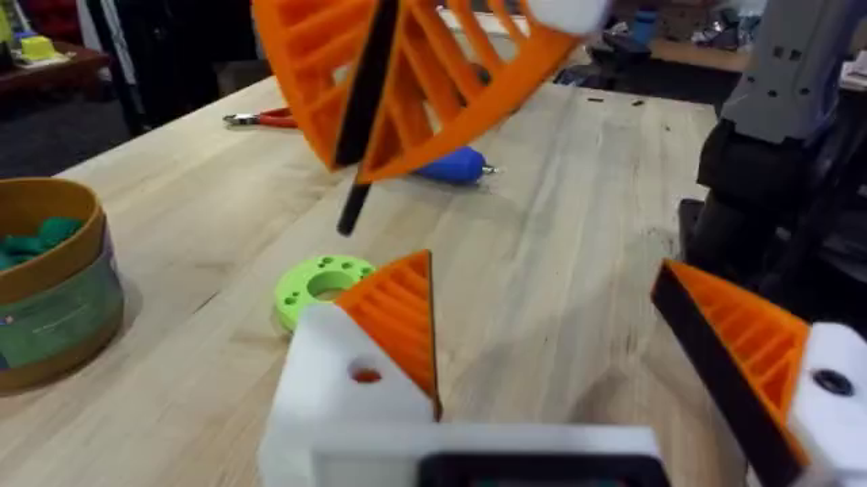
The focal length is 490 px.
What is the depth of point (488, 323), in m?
0.40
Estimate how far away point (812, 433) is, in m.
0.12
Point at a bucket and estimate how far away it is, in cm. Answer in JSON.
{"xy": [49, 292], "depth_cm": 30.8}
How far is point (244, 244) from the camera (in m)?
0.48
